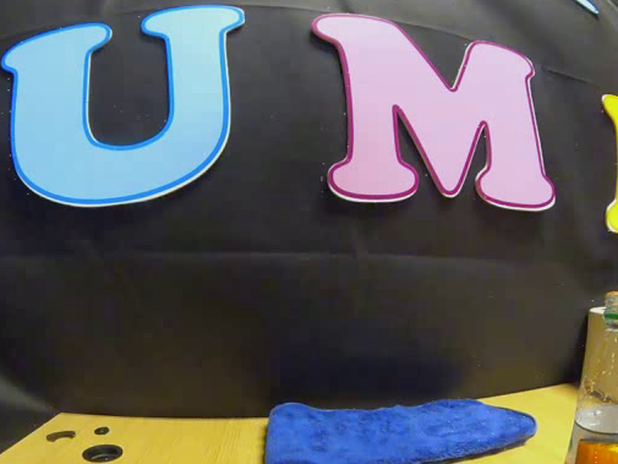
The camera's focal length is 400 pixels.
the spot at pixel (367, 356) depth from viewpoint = 53.0 centimetres
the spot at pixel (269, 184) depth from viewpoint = 48.5 centimetres
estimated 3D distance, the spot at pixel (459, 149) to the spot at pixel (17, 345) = 71.7 centimetres
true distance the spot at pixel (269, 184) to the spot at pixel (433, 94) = 27.6 centimetres
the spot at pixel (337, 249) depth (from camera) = 50.3 centimetres
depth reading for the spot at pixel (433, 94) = 50.6 centimetres
